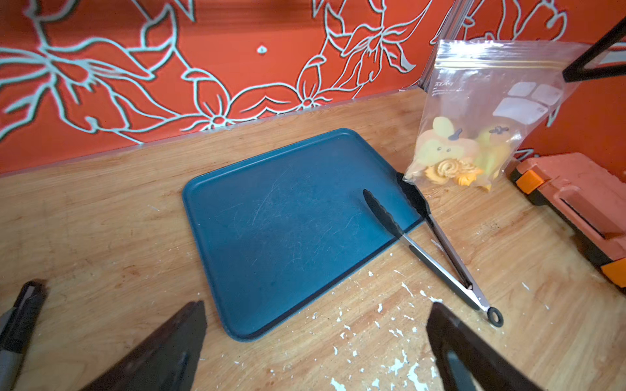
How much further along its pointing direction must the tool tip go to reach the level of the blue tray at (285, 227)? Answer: 229 mm
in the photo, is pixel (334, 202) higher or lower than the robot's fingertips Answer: higher
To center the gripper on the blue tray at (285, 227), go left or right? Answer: left
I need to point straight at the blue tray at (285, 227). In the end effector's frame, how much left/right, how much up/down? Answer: left by 50 mm; down by 125 mm
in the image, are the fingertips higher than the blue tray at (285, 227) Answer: no
